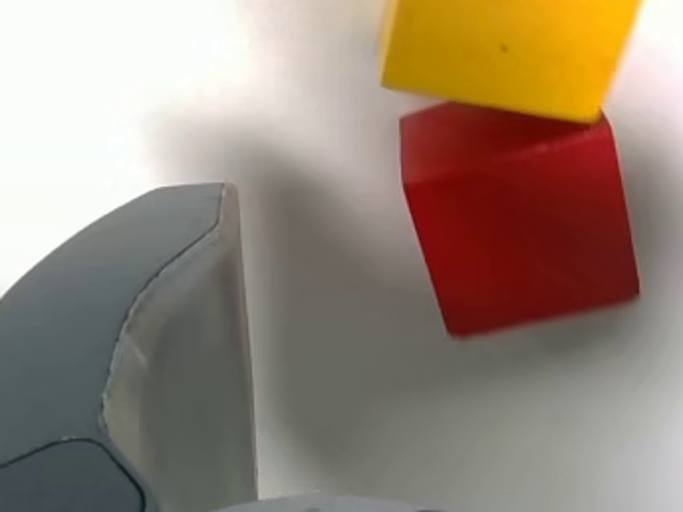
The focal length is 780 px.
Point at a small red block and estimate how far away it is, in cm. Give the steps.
Pixel: (515, 197)
Edges: (416, 228), (620, 185)
Apparent span = √((620 − 416)² + (228 − 185)²) = 208 px
True span ≈ 4.0 cm
Distance = focal length × true span / apparent span = 780 × 4.0 / 208 = 15.0 cm
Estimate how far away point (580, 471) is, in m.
0.23
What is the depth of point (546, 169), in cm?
15.0
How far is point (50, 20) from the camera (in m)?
0.19
